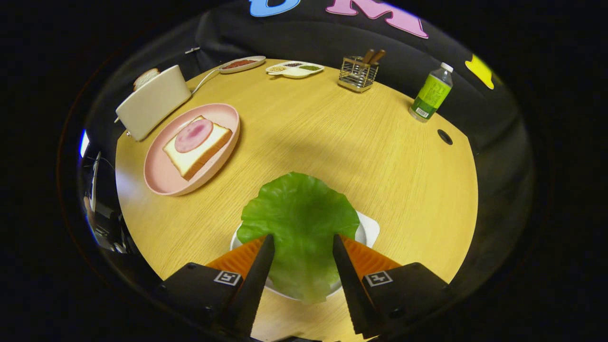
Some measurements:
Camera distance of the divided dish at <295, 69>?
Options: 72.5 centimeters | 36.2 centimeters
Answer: 36.2 centimeters
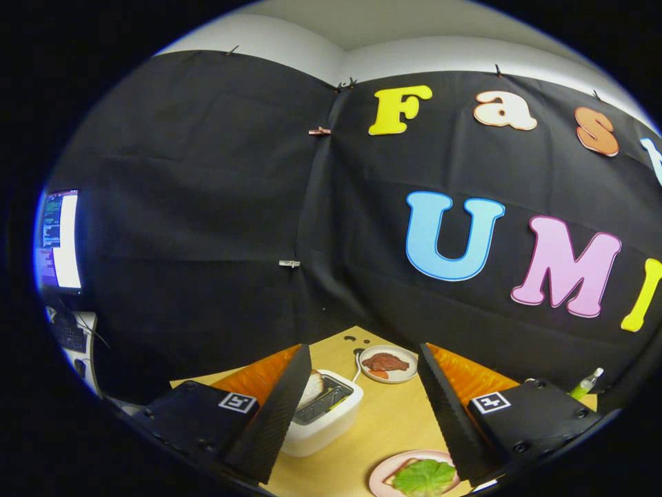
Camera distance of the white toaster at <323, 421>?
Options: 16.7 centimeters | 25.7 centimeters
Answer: 25.7 centimeters
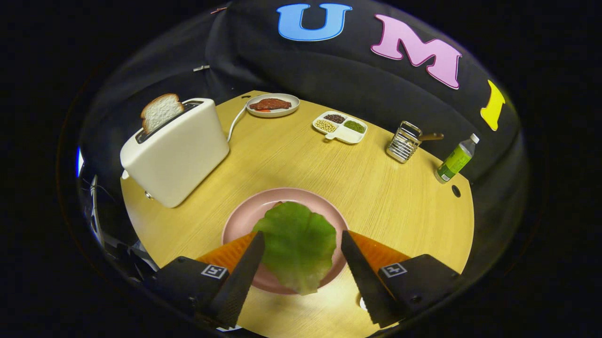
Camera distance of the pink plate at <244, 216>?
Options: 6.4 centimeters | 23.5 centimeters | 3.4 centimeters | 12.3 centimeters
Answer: 23.5 centimeters
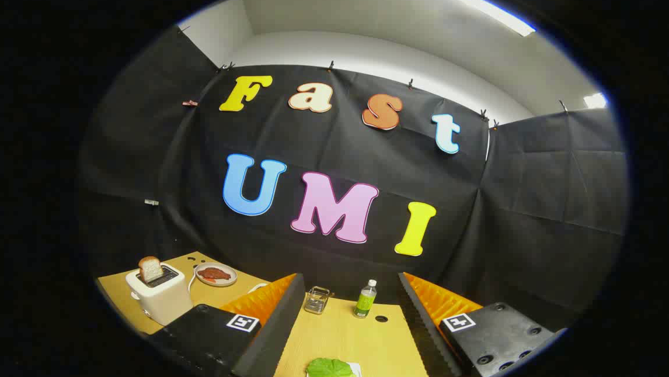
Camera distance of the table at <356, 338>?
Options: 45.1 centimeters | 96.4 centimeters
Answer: 45.1 centimeters
